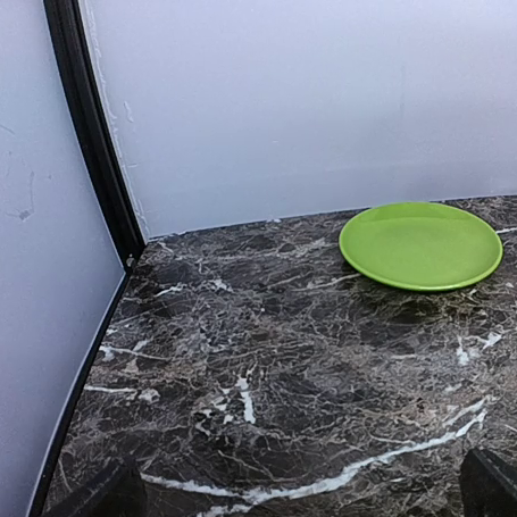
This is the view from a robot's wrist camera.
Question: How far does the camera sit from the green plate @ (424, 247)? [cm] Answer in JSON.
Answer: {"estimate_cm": 34.8}

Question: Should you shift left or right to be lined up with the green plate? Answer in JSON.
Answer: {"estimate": "right"}

